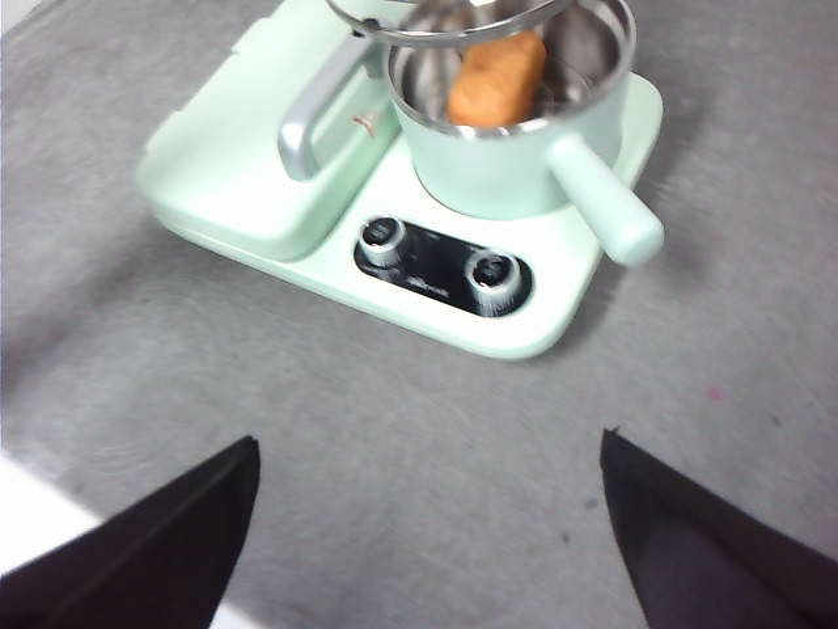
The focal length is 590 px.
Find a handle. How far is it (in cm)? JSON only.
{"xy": [626, 228], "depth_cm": 31.3}
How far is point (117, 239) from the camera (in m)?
0.55
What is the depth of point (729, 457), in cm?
36.0
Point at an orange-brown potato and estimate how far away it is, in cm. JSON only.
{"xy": [492, 92], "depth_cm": 36.5}
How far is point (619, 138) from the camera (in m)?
0.41
